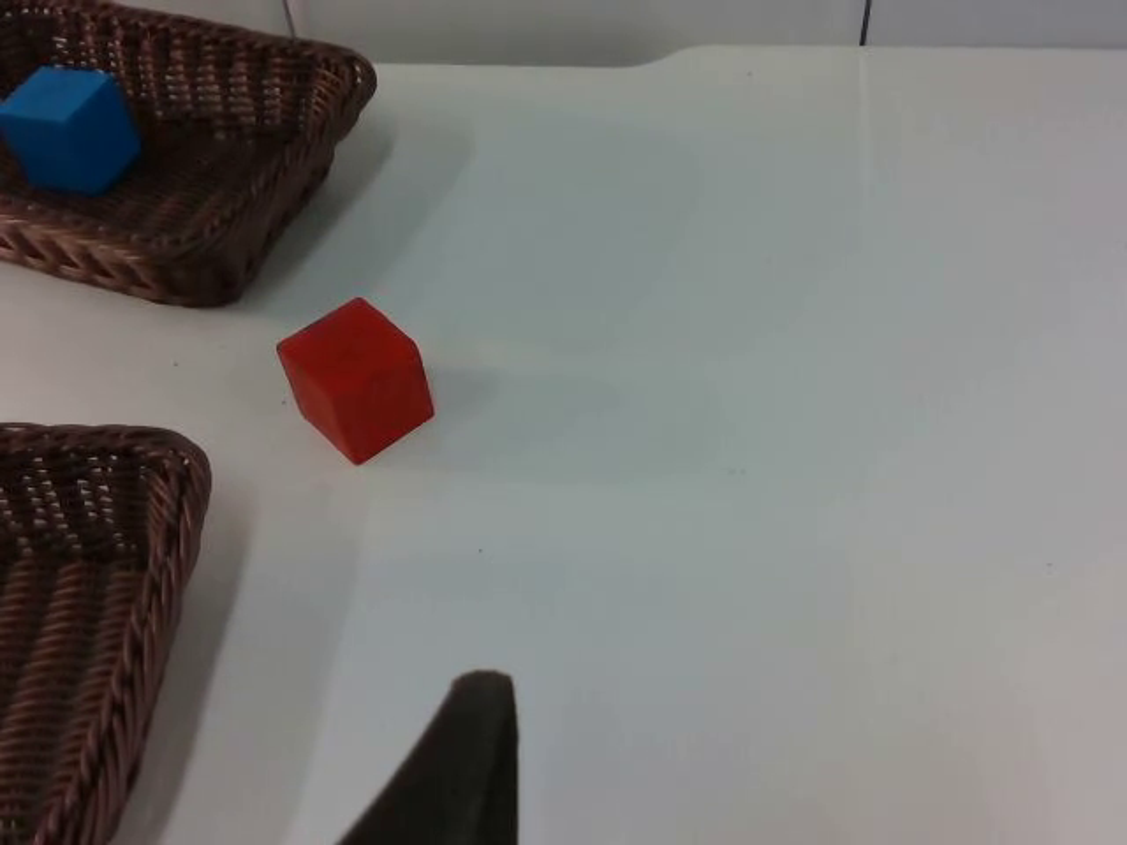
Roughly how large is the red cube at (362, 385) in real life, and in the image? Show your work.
True size ≈ 6.7 cm
Endpoints: (323, 318), (395, 441)
Size in pixels = sqrt((395 - 323)^2 + (441 - 318)^2) = 143 px
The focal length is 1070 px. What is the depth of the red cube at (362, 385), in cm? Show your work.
Depth = focal length * true size / size in pixels = 1070 * 6.7 / 143 = 50.1 cm
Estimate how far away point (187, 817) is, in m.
0.402
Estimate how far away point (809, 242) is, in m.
0.593
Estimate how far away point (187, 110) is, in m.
0.677
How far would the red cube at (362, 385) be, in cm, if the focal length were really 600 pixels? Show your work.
Depth = focal length * true size / size in pixels = 600 * 6.7 / 143 = 28.1 cm
